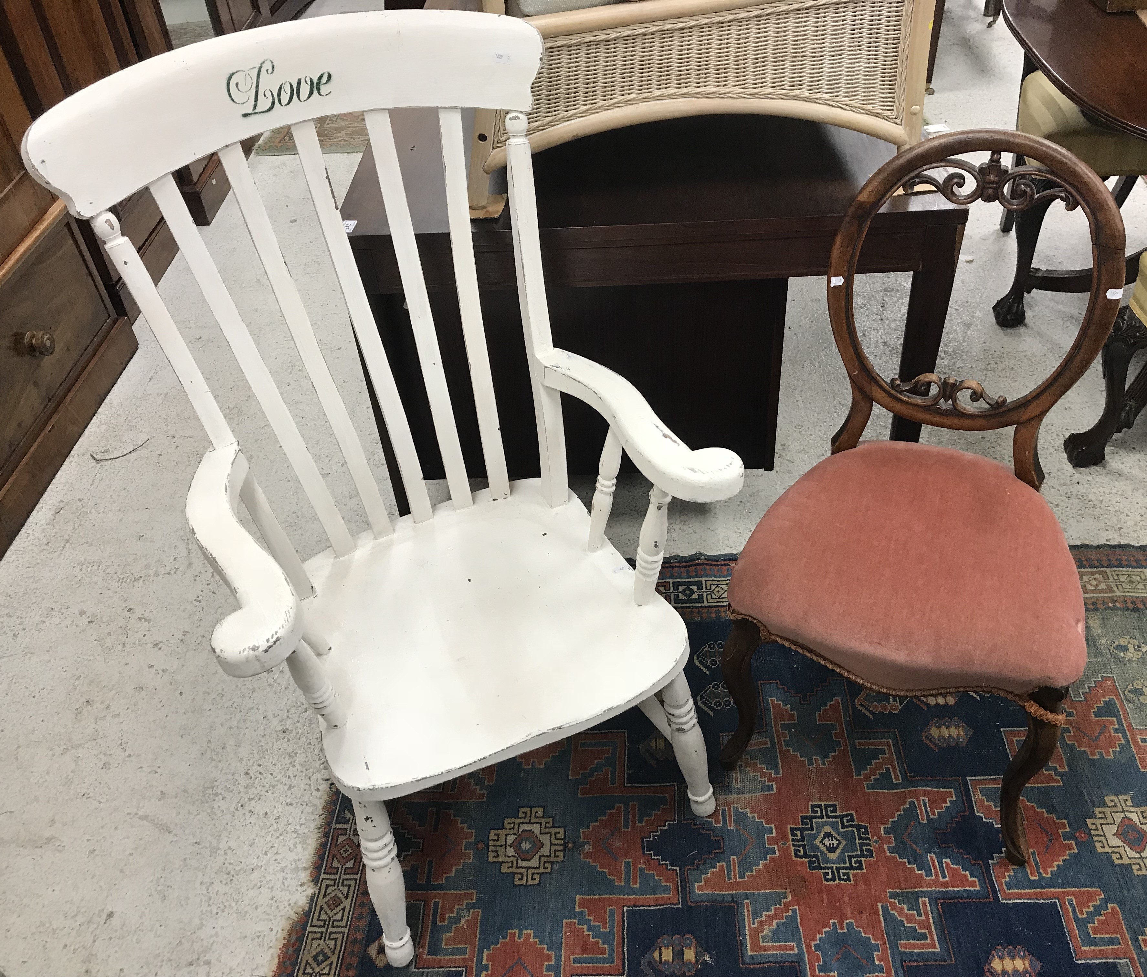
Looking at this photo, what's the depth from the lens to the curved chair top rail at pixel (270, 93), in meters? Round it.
1.4 m
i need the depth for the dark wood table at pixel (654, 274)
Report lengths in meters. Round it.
1.8 m
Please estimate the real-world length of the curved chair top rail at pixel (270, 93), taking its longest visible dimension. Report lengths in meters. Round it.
0.5 m
